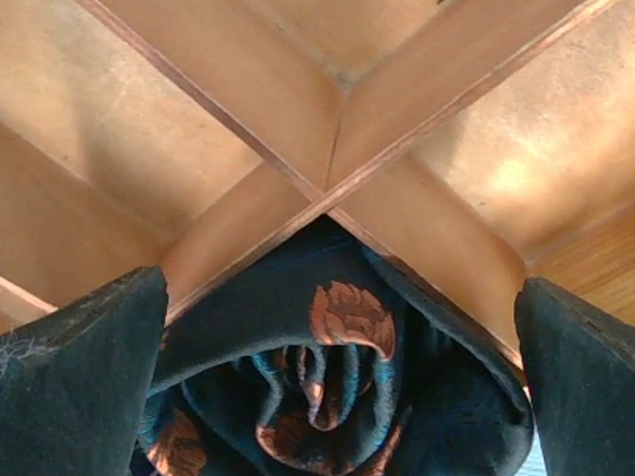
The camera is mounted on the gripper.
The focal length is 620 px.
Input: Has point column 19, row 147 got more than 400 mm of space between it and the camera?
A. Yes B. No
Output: B
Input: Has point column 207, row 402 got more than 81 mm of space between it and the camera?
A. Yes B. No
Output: A
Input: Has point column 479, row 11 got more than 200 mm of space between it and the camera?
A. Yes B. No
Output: B
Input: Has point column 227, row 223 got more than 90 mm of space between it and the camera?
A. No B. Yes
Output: B
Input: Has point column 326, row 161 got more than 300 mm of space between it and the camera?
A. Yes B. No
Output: B
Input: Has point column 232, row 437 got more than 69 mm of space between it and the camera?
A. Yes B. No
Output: A
